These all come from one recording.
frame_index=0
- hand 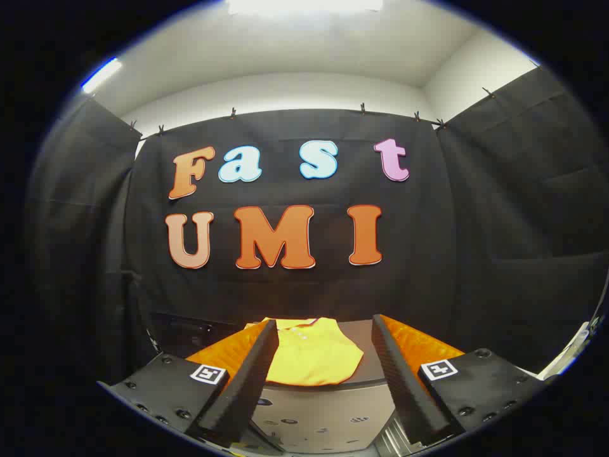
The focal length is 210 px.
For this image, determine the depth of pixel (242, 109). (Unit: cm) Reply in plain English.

The distance from the camera to pixel (242, 109) is 123 centimetres.

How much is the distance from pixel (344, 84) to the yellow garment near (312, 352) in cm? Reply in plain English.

A string stretched from pixel (344, 84) to the yellow garment near (312, 352) would measure 186 centimetres.

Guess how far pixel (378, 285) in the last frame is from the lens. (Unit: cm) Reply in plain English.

The depth of pixel (378, 285) in the last frame is 93 centimetres.

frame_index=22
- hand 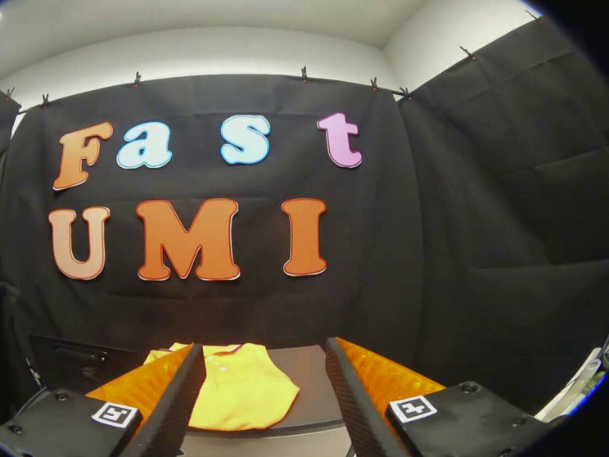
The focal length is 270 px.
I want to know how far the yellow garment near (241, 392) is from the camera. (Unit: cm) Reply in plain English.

The yellow garment near (241, 392) is at a depth of 39 centimetres.

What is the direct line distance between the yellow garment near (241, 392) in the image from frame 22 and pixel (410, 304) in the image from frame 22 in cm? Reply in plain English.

The distance of the yellow garment near (241, 392) in the image from frame 22 from pixel (410, 304) in the image from frame 22 is about 91 centimetres.

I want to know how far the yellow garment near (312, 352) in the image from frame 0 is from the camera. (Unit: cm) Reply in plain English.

From where the picture was taken, the yellow garment near (312, 352) in the image from frame 0 is about 41 centimetres away.

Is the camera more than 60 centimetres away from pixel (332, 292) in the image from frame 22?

yes

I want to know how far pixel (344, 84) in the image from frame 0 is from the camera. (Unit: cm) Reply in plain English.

Looking through the camera, pixel (344, 84) in the image from frame 0 is about 124 centimetres away.

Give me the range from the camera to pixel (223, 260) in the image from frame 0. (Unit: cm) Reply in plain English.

Along the camera's viewing axis, pixel (223, 260) in the image from frame 0 is 99 centimetres out.

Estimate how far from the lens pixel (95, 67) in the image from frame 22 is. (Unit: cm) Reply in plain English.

The image puts pixel (95, 67) in the image from frame 22 at a depth of 98 centimetres.

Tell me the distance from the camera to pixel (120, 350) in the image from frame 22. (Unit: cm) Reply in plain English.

The distance from the camera to pixel (120, 350) in the image from frame 22 is 50 centimetres.

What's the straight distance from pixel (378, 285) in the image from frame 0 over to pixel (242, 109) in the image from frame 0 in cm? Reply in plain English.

In the real scene, pixel (378, 285) in the image from frame 0 and pixel (242, 109) in the image from frame 0 are separated by 158 centimetres, point to point.

